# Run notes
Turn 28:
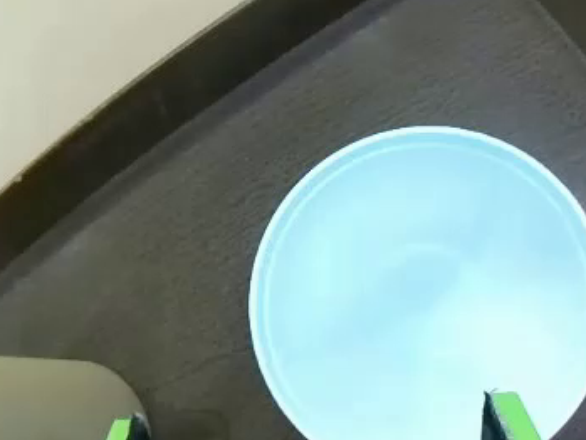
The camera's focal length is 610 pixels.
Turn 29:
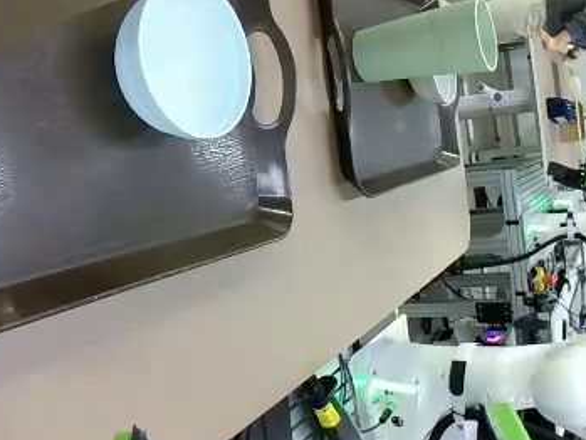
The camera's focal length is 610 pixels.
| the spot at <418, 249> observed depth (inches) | 34 |
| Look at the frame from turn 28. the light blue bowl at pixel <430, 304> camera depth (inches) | 8 |
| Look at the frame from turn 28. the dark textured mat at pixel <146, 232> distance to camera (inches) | 10 |
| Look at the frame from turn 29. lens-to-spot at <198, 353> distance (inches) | 19 |
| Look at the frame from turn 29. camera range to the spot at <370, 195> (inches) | 27 |
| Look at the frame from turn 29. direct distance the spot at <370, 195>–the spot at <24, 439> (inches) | 18 |
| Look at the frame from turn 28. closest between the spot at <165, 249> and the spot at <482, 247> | spot at <482, 247> |
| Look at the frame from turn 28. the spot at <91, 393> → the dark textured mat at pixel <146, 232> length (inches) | 3 |
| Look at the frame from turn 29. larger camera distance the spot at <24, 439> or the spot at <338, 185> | spot at <338, 185> |
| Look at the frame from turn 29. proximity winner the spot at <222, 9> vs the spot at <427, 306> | spot at <222, 9> |
